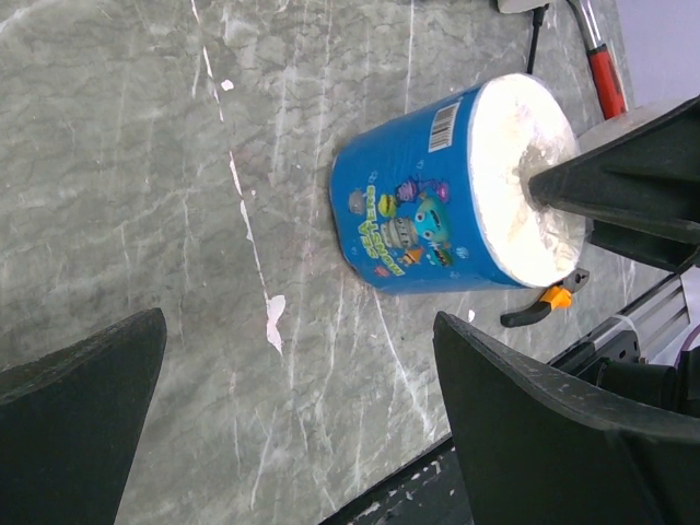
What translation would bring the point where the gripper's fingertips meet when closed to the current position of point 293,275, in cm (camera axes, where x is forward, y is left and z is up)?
(12.6, 1.6, 1.1)

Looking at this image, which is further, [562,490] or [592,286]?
[592,286]

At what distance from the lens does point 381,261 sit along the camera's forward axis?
27.6cm

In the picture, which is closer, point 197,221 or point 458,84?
point 197,221

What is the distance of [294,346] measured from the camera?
27.1cm

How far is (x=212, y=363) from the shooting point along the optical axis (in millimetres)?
238

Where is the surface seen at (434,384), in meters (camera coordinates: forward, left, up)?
(0.343, -0.060, -0.087)

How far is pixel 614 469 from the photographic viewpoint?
64 millimetres

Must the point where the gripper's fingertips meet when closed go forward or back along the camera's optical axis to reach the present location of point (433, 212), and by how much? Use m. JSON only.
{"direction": "forward", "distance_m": 0.085}

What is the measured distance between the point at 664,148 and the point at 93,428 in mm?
259

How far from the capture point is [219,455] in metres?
0.236

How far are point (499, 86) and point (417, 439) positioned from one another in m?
0.228

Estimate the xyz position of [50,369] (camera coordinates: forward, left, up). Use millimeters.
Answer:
(88, 59, -21)

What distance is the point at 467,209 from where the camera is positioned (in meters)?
0.218

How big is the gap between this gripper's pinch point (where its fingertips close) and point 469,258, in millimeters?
113

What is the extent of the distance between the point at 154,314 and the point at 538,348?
380mm

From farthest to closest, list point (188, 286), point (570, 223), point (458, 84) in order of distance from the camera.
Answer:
point (458, 84)
point (570, 223)
point (188, 286)

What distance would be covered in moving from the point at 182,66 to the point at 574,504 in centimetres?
25.1

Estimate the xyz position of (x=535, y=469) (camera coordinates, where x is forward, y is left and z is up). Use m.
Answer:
(0.085, -0.033, -0.037)

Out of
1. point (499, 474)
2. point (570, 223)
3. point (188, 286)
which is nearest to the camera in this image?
point (499, 474)

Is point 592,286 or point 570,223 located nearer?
point 570,223

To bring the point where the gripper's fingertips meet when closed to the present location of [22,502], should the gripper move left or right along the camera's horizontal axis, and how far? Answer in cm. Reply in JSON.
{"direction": "left", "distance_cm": 3.7}

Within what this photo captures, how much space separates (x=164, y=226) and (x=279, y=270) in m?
0.069

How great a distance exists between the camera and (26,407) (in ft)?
0.243

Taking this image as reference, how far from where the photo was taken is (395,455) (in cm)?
31.3

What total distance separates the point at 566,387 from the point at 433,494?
27.8 cm

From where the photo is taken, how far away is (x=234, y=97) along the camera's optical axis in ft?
0.855
